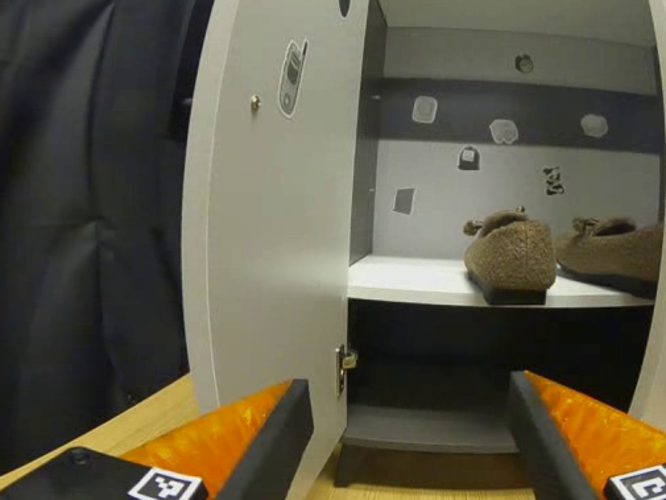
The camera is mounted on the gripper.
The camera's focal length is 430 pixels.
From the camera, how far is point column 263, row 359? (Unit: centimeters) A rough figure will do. 25 cm
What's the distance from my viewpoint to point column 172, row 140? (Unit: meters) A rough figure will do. 0.89 m
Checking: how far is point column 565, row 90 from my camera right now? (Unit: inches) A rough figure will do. 25 in
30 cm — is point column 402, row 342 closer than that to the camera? no
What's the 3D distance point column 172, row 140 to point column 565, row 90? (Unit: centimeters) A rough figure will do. 84 cm
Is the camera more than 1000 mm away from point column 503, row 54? no
